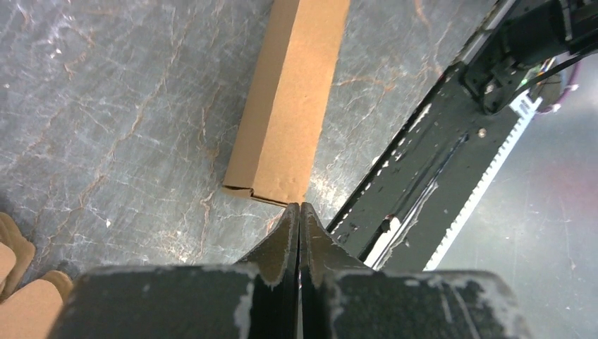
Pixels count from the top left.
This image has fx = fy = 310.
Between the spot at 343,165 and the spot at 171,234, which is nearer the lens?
The spot at 171,234
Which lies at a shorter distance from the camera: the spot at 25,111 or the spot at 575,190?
The spot at 25,111
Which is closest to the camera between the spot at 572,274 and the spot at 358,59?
The spot at 358,59
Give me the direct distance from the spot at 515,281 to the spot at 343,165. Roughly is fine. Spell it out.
Twenty-seven centimetres
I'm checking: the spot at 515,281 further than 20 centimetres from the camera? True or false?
True
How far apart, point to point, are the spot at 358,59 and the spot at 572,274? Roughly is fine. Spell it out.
Forty-one centimetres
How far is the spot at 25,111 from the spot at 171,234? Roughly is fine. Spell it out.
Fifteen centimetres
